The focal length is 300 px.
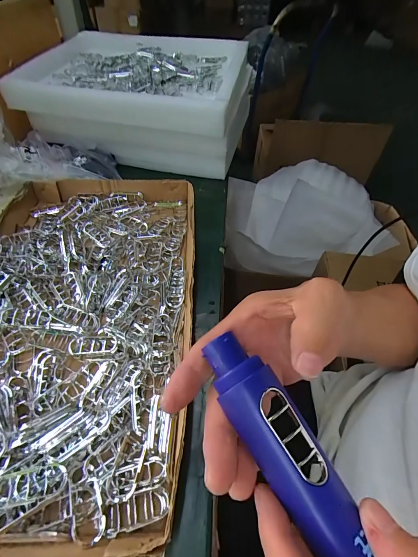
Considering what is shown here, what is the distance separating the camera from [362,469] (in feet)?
0.965

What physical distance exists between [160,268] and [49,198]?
23.8cm

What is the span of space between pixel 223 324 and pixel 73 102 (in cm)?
44.9

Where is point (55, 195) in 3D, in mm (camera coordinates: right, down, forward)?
(-243, -132, 465)

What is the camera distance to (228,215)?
124.0 centimetres

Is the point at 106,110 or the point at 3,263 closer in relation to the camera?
the point at 3,263

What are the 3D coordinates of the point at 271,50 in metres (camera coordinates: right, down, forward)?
(0.291, -1.068, 1.368)

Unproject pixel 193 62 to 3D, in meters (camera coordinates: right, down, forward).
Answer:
(-0.031, -0.439, 0.592)

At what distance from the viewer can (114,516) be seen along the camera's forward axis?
0.228 metres

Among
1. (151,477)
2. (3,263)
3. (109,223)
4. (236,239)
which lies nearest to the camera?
(151,477)

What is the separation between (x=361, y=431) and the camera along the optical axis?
324 millimetres

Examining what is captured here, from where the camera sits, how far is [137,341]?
31.3 centimetres

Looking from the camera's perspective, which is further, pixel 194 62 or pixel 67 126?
pixel 194 62

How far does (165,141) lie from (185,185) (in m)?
0.096

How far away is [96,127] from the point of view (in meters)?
0.488

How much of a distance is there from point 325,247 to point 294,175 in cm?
40.2

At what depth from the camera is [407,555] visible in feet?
0.452

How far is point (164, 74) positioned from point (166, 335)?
49.0 centimetres

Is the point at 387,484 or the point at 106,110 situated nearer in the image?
the point at 387,484

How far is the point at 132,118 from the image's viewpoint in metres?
0.455

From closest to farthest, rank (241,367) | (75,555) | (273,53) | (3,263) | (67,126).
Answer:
(241,367) → (75,555) → (3,263) → (67,126) → (273,53)

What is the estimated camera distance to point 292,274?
853 millimetres

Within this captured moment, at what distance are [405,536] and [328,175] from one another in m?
1.061
